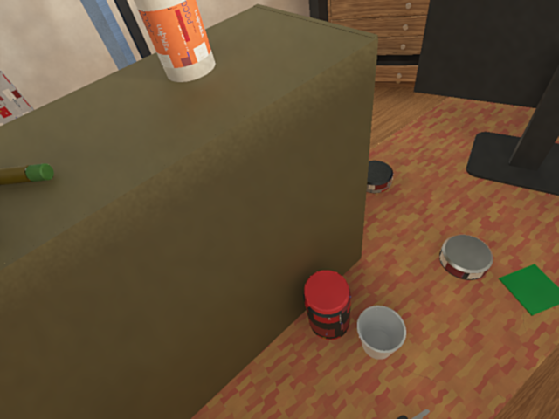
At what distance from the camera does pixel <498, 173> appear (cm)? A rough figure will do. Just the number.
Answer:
73
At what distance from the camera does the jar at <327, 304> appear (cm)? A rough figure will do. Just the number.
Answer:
48
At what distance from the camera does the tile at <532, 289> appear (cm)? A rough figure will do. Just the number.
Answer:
57
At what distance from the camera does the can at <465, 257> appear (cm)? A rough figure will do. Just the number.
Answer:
59
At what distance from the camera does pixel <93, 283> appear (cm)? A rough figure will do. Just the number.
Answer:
26
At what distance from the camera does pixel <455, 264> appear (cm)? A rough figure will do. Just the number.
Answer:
59
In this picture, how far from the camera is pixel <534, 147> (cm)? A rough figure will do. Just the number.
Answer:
69
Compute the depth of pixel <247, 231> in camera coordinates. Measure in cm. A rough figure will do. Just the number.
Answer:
36
